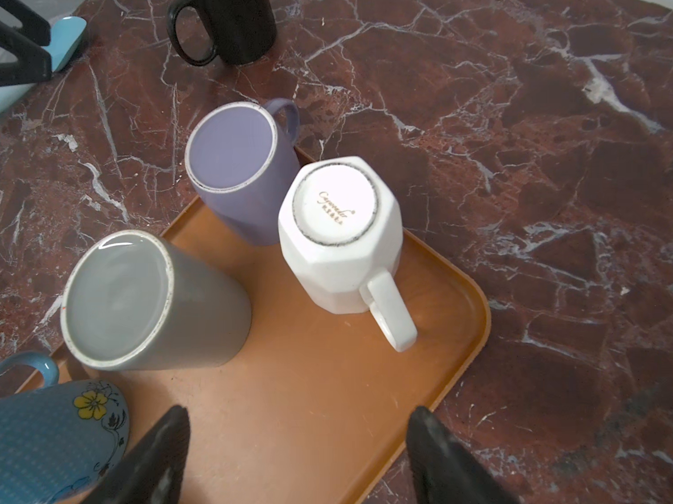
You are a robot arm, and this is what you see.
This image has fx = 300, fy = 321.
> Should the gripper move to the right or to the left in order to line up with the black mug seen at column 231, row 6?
left
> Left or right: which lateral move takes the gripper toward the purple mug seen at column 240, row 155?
left
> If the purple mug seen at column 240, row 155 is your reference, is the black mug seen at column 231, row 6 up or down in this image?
up
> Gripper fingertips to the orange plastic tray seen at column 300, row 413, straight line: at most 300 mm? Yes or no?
yes
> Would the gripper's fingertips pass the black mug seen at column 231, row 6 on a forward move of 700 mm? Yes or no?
yes
